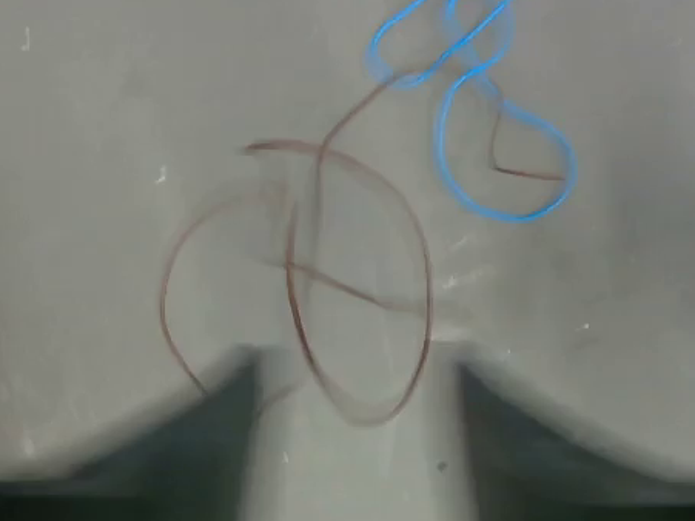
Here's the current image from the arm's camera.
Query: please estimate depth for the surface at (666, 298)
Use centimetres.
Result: ~39.9 centimetres
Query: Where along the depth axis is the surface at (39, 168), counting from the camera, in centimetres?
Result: ~34.7 centimetres
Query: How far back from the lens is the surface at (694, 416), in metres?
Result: ~0.401 metres
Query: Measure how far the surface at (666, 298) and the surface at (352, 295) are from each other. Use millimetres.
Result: ~213 millimetres
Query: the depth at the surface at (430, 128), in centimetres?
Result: ~37.8 centimetres
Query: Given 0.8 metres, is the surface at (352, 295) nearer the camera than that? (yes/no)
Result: yes
